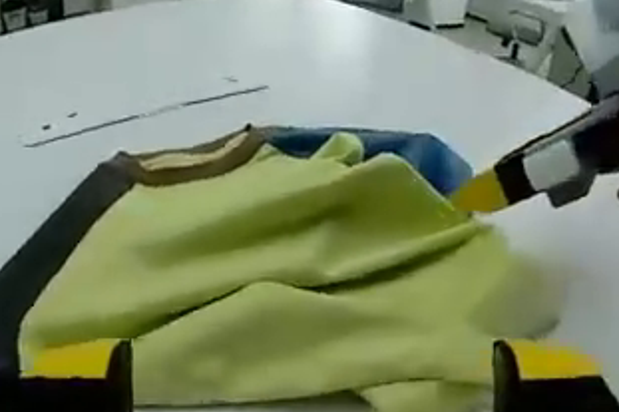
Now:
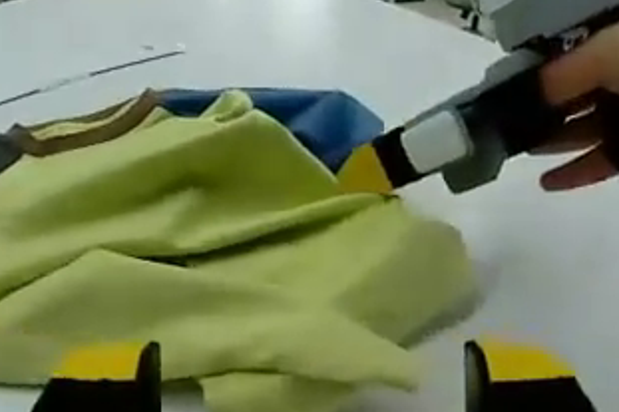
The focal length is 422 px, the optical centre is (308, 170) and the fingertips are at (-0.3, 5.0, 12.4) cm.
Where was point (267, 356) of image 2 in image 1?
[424, 367]
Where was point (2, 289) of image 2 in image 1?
[154, 318]
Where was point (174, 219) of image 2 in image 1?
[316, 251]
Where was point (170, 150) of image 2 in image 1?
[310, 188]
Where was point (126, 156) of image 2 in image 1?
[262, 192]
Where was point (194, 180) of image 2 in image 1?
[328, 214]
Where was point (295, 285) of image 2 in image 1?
[427, 308]
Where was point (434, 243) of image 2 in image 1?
[525, 273]
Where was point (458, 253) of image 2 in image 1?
[547, 281]
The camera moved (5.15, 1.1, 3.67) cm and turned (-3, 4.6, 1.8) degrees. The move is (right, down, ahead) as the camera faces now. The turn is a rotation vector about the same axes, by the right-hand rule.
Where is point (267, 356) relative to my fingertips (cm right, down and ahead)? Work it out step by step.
In image 1: (424, 367)
Lens distortion: too large to triangulate
Depth ≈ 13.4 cm
Right of the camera ≈ -1.4 cm
Down from the camera ≈ 6.4 cm
Offset = (right, down, depth) − fingertips = (-1.4, 6.4, 13.4) − (-0.3, 5.0, 12.4) = (-1.1, 1.4, 1.0) cm
Would the fingertips close on that exact spot? maybe
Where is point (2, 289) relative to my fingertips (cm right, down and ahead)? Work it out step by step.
In image 1: (154, 318)
Lens distortion: too large to triangulate
Depth ≈ 15.5 cm
Right of the camera ≈ -14.5 cm
Down from the camera ≈ 5.6 cm
Offset = (right, down, depth) − fingertips = (-14.5, 5.6, 15.5) − (-0.3, 5.0, 12.4) = (-14.2, 0.6, 3.1) cm
Would the fingertips close on that exact spot? no
